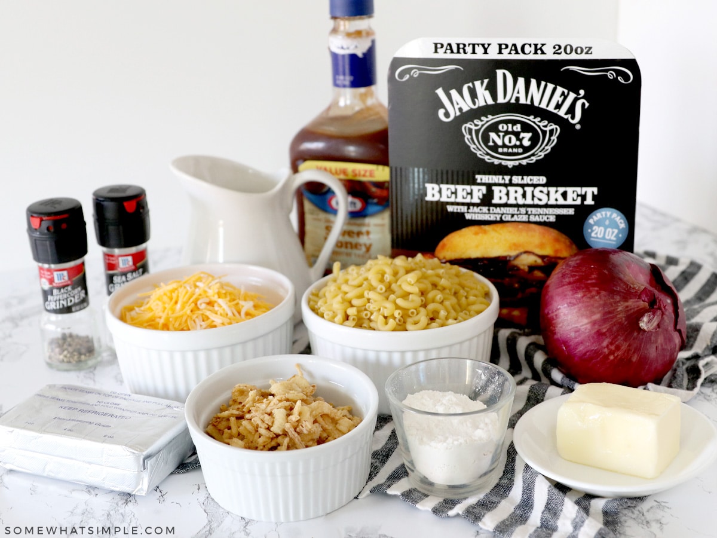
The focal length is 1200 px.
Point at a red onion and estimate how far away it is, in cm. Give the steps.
Location: (612, 318)
Edges: (548, 281), (677, 354)
Span in pixels = √((677 - 548)² + (354 - 281)²) = 148 px
Physical span ≈ 10.0 cm
Distance = focal length × physical span / span in pixels = 1200 × 10.0 / 148 = 81.1 cm
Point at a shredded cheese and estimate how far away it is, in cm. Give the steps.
Location: (193, 305)
Edges: (122, 311), (271, 305)
Span in pixels = √((271 - 122)² + (311 - 305)²) = 149 px
Physical span ≈ 10.3 cm
Distance = focal length × physical span / span in pixels = 1200 × 10.3 / 149 = 83.0 cm
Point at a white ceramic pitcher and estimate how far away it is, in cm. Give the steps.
Location: (251, 216)
Edges: (169, 166), (330, 252)
Span in pixels = √((330 - 169)² + (252 - 166)²) = 183 px
Physical span ≈ 13.9 cm
Distance = focal length × physical span / span in pixels = 1200 × 13.9 / 183 = 91.1 cm
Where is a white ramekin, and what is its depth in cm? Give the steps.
Location: (398, 344)
Edges: (311, 345), (492, 338)
Span in pixels = √((492 - 311)² + (345 - 338)²) = 181 px
Physical span ≈ 12.1 cm
Distance = focal length × physical span / span in pixels = 1200 × 12.1 / 181 = 80.2 cm
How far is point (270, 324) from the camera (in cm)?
81.9
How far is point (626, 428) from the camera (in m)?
0.715
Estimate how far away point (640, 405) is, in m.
0.726
